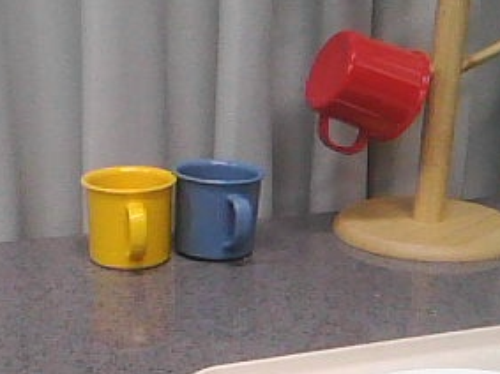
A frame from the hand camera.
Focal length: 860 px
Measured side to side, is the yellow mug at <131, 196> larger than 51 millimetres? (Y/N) Y
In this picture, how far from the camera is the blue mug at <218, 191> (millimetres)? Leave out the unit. 685
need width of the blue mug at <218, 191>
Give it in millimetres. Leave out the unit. 67
